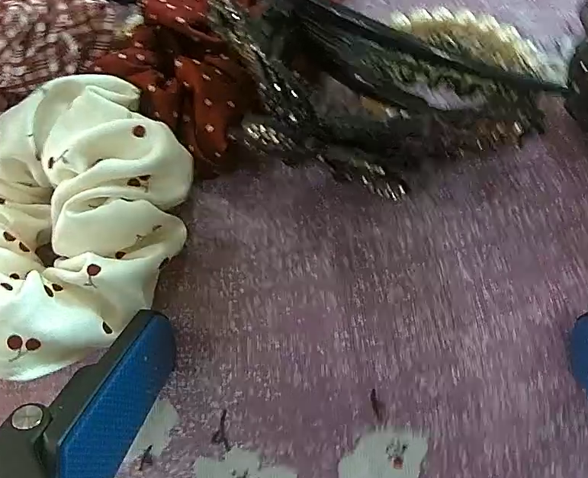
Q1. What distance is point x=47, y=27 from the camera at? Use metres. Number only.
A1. 0.122

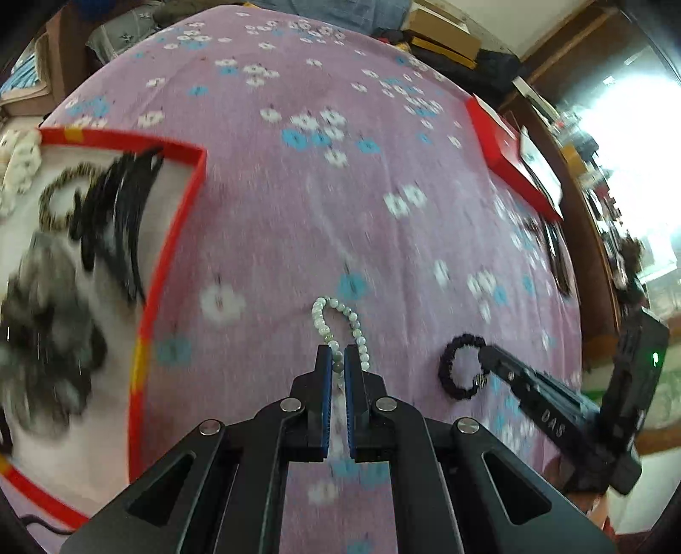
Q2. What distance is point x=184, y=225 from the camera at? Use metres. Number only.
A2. 0.149

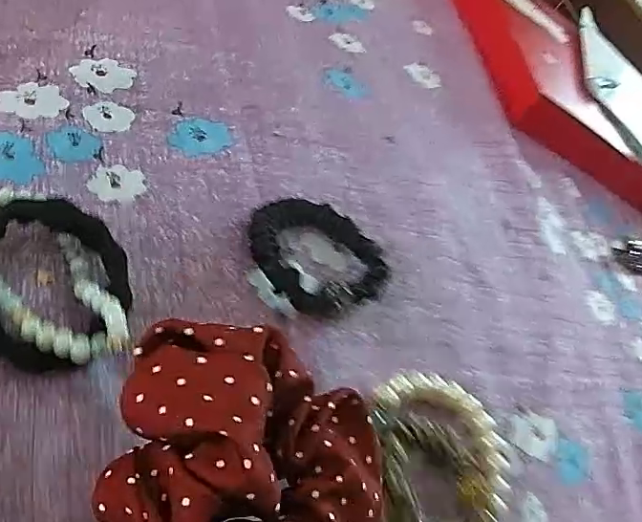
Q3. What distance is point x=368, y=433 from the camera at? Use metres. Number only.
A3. 0.153

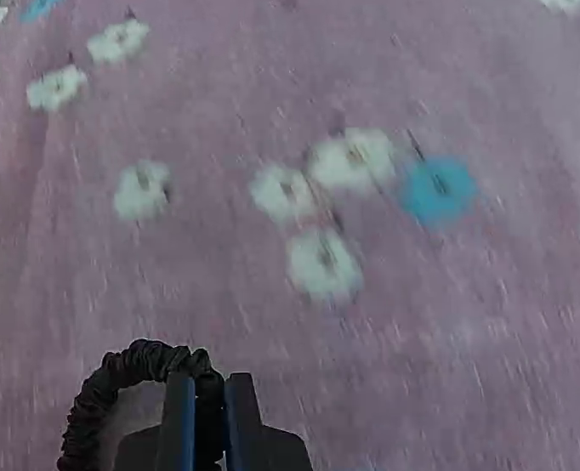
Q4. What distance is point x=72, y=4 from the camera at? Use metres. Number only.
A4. 0.228

